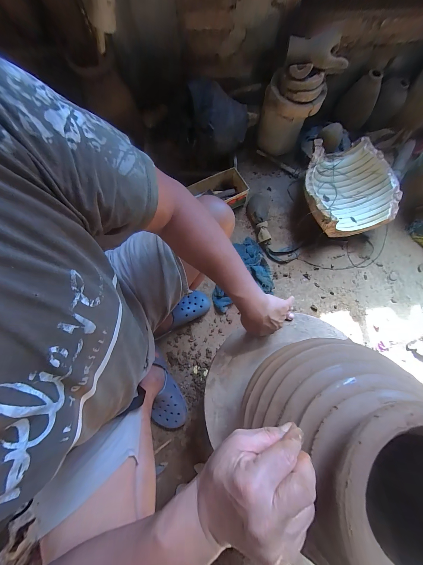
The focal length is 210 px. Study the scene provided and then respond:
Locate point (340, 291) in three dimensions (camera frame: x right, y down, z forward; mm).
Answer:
(492, 32, 814)

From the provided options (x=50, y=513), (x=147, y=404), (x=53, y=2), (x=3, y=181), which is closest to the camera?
(x=3, y=181)

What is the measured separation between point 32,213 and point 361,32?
1208mm

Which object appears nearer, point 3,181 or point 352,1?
point 3,181

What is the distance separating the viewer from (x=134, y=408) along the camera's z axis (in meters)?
0.479

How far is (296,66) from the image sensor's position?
669 millimetres

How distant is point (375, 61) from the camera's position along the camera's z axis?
79.7 centimetres

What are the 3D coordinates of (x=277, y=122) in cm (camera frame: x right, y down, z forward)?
(24.7, -60.0, 80.1)

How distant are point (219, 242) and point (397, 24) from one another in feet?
3.297

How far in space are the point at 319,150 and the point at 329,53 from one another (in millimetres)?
253

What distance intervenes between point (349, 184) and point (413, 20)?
0.494 m

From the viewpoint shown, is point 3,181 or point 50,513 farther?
point 50,513

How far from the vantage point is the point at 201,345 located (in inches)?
30.08

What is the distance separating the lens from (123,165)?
235mm

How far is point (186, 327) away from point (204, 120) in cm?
70.8

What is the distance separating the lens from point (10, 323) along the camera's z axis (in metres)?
0.158

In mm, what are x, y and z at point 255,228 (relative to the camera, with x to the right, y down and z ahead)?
(179, -220, 873)

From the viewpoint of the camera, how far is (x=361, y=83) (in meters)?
0.761

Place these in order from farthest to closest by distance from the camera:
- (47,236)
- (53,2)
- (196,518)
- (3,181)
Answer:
(53,2) > (196,518) > (47,236) > (3,181)

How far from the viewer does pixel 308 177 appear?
2.445ft

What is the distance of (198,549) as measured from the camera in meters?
0.212

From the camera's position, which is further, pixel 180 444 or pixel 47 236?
pixel 180 444

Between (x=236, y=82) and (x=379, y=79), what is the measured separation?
0.497 meters
